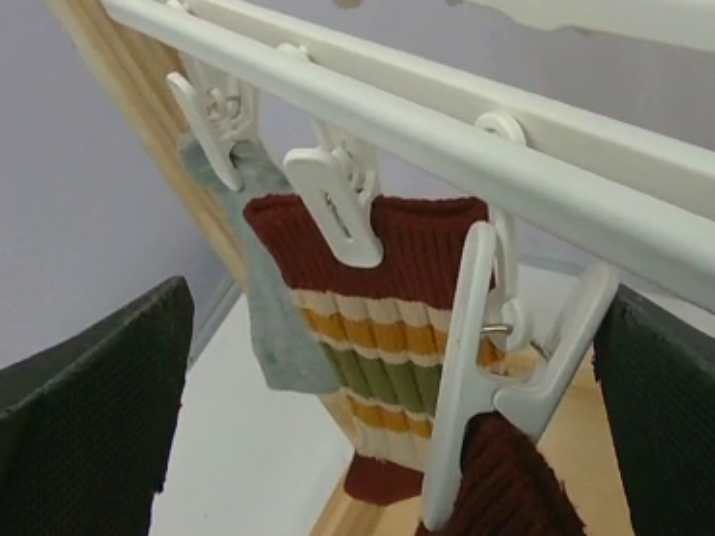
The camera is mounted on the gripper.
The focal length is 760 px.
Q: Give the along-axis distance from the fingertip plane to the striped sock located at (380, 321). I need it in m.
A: Roughly 0.041 m.
